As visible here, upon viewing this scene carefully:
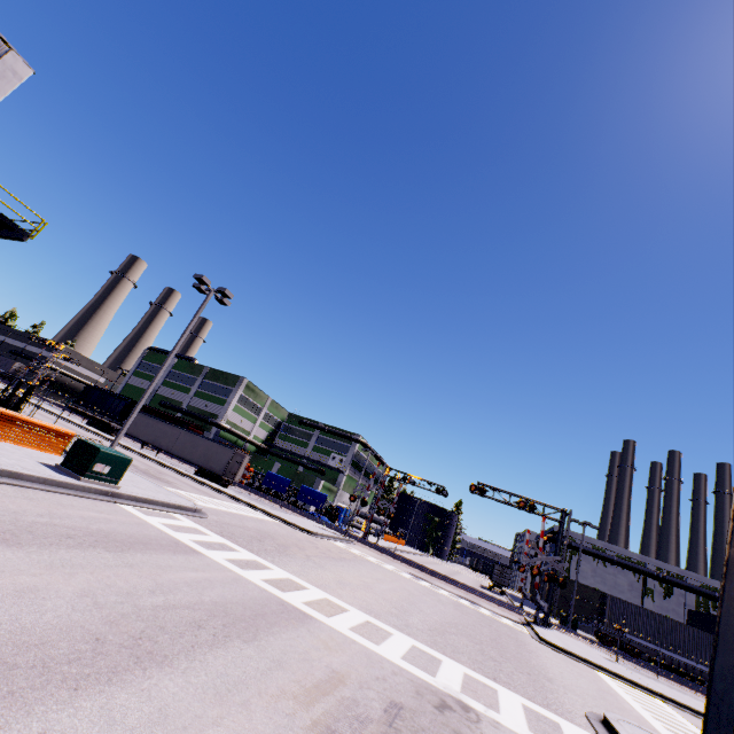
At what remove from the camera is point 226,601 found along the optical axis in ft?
25.0

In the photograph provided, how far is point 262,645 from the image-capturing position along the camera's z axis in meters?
6.33

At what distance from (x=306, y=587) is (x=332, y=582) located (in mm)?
2707

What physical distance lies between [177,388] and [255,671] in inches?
2573

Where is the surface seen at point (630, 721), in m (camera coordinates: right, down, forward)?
(7.26, 9.79, 10.12)

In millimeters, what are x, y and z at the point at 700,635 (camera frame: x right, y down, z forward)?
(26809, 21641, 29531)

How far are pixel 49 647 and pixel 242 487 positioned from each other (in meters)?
40.2

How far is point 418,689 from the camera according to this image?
7172 millimetres

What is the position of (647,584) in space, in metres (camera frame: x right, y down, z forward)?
(34.31, 26.59, 44.91)

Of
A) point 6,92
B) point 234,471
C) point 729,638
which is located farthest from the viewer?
point 234,471

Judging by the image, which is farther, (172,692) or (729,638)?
(172,692)

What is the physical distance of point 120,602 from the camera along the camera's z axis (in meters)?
5.78

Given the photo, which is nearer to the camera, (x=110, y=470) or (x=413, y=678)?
(x=413, y=678)

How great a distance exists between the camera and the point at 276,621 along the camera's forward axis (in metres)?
7.69

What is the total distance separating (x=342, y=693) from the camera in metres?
5.82

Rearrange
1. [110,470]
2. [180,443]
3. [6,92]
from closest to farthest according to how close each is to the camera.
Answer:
[110,470], [6,92], [180,443]

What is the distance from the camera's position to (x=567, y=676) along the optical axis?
14.4 meters

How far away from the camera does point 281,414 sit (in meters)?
71.4

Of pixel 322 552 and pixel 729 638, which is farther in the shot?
pixel 322 552

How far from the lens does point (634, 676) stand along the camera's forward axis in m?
20.7

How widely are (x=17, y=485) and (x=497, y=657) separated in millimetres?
15505

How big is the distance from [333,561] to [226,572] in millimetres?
10551

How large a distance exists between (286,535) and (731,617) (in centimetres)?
2144
